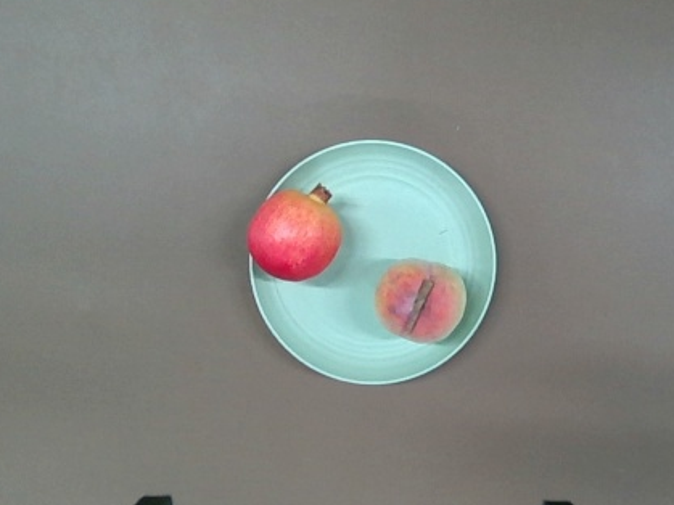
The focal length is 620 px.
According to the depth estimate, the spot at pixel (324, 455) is 62 centimeters from the camera.
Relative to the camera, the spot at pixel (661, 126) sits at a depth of 56 centimeters.
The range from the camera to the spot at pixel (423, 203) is 58 centimeters.
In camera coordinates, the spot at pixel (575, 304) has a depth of 58 centimeters.
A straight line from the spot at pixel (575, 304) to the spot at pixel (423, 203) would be 18 centimeters long.
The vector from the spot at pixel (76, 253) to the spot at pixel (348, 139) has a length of 28 centimeters.
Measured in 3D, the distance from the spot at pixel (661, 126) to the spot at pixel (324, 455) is 46 centimeters.
